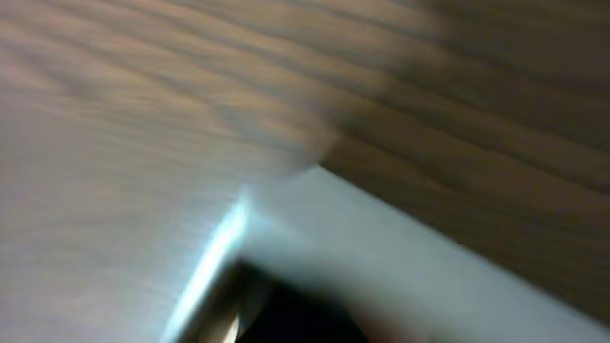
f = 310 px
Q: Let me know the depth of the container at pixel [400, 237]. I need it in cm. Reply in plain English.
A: The depth of the container at pixel [400, 237] is 13.2 cm.
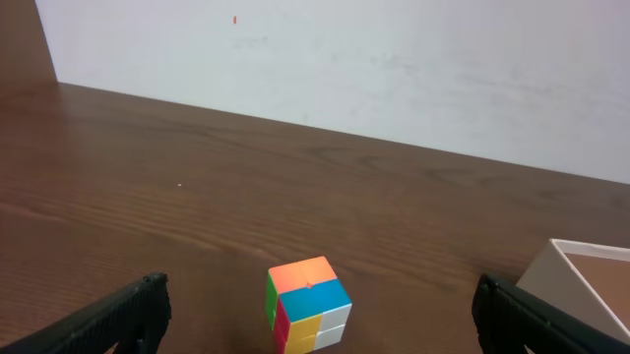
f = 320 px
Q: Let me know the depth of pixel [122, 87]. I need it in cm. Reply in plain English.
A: The depth of pixel [122, 87] is 60.0 cm.
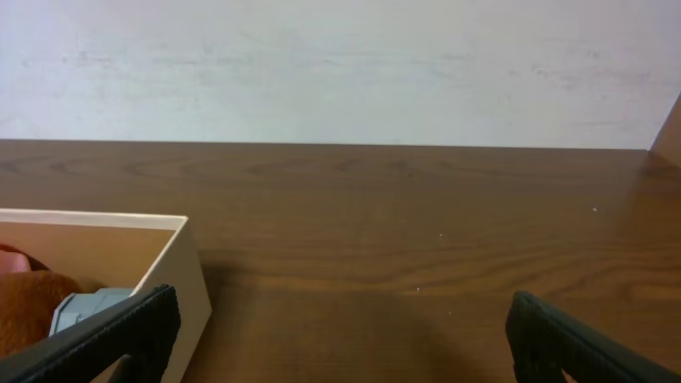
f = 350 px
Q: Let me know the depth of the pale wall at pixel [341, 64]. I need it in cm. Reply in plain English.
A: The depth of the pale wall at pixel [341, 64] is 54.7 cm.
